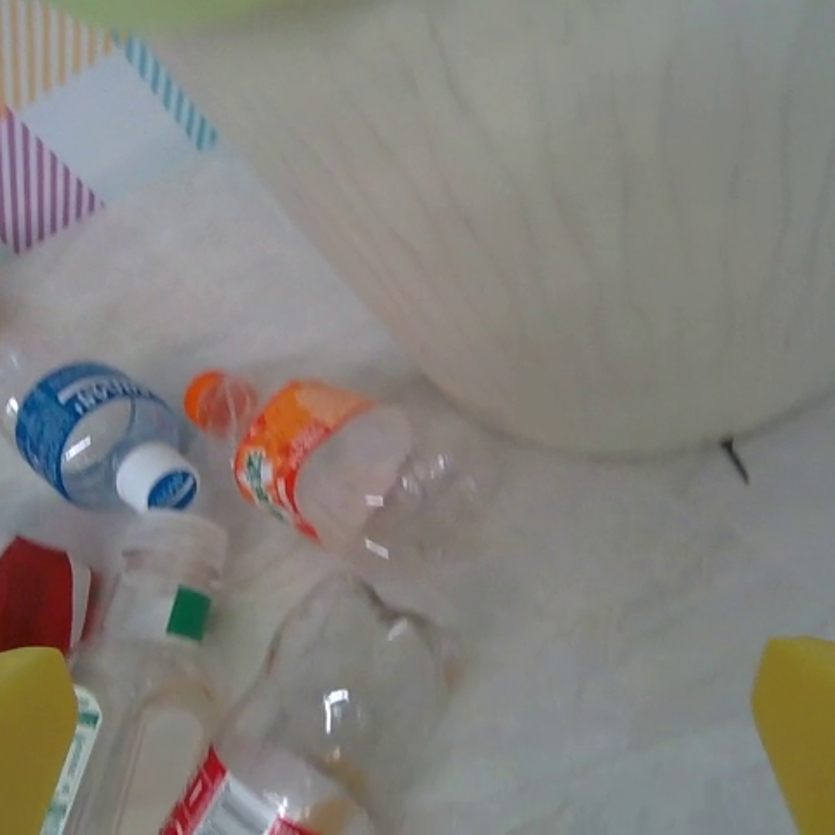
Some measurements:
Suppose the photo fades out column by column, beginning on the right. Is the white cap near (157,479) gone before the middle of the picture? No
If this image were displayed normally, would the white cap near (157,479) show up on the right or left half? Left
If someone looks at a mirrored copy of this photo, which side, left or right, should they search for the blue-labelled bottle near (87,427)? Right
